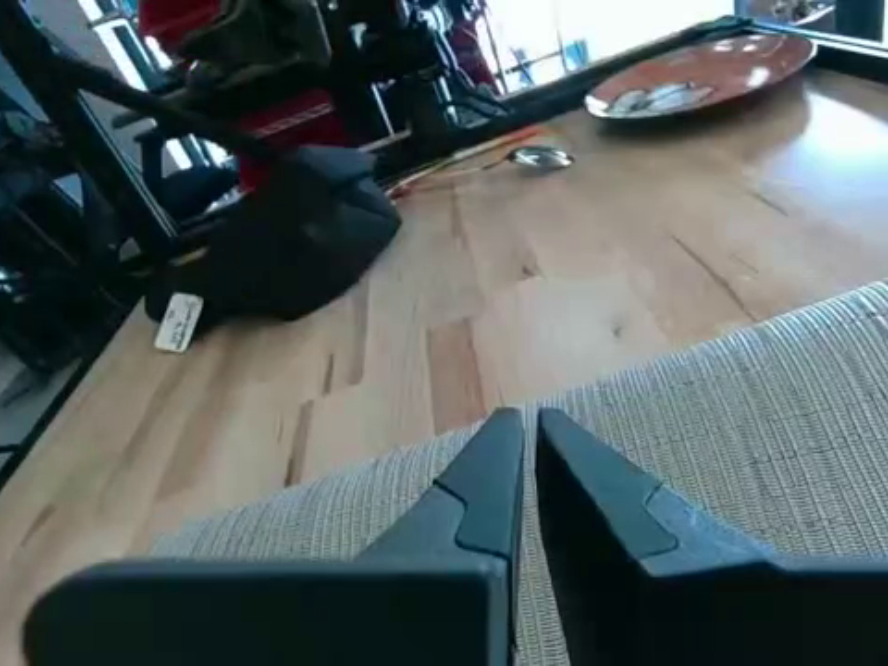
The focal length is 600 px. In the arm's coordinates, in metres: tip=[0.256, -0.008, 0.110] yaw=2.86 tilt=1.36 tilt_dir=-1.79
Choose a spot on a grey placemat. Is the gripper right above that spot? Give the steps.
Grey placemat: pixel (857, 426)
Going straight down, the gripper lands: below the image
Error right in the image ~ 0.098 m
Error up in the image ~ 0.077 m
Image right, in the arm's axes = (cos(yaw), sin(yaw)) = (cos(2.86), sin(2.86)) = (-0.961, 0.278)
Image up, in the arm's axes = (-sin(yaw), cos(yaw)) = (-0.278, -0.961)
Move = error right * image right + error up * image up = 0.098 * (-0.961, 0.278) + 0.077 * (-0.278, -0.961) = (-0.116, -0.047) m
Target = tip + move = (0.256, -0.008) + (-0.116, -0.047) = (0.140, -0.055) m
Distance to move = sqrt((-0.116)**2 + (-0.047)**2) = 0.125 m
Lined up (within 0.02 m)? 0.125 >= 0.02, so no
